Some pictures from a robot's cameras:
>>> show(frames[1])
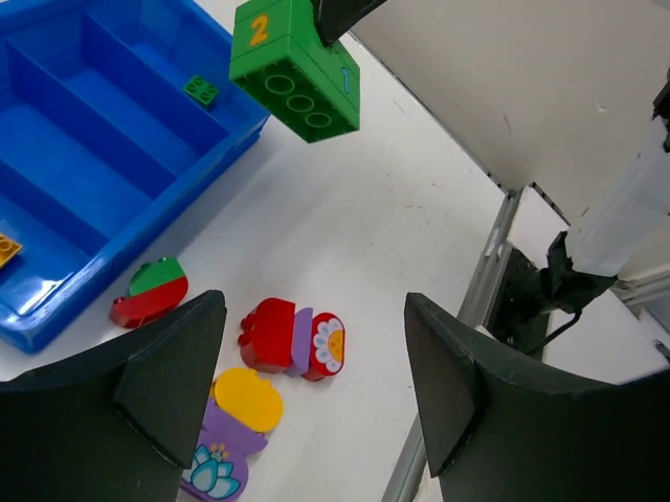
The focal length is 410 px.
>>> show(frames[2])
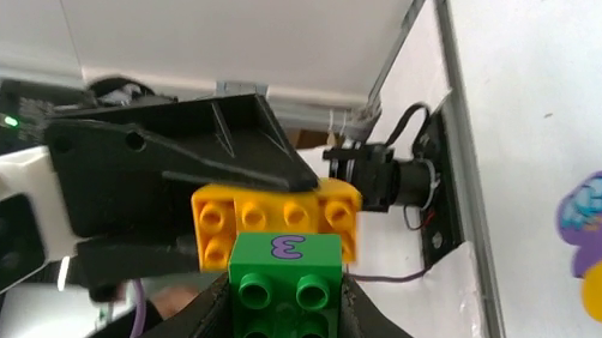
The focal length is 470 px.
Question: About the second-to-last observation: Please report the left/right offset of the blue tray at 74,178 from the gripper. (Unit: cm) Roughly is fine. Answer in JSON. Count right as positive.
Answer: {"right_cm": -22}

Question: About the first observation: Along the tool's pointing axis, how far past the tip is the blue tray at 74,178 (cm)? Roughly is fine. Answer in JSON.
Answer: {"answer_cm": 20}

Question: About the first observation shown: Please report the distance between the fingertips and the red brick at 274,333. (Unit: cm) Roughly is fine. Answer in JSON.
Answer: {"answer_cm": 24}

